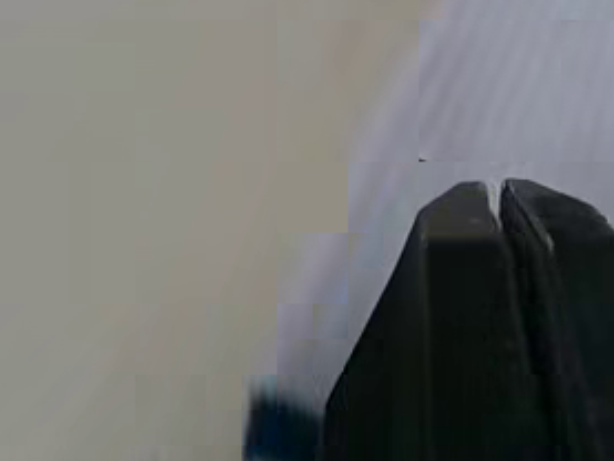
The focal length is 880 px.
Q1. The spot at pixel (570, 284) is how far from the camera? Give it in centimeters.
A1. approx. 7.0 cm

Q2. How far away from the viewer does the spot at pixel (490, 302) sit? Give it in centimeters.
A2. approx. 7.0 cm

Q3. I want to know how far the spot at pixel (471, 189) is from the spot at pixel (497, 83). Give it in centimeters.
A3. approx. 4.6 cm

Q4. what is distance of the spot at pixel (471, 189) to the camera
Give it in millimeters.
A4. approx. 94 mm

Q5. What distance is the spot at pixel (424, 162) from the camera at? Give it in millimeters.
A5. approx. 127 mm

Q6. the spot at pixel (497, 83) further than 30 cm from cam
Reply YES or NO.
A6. NO

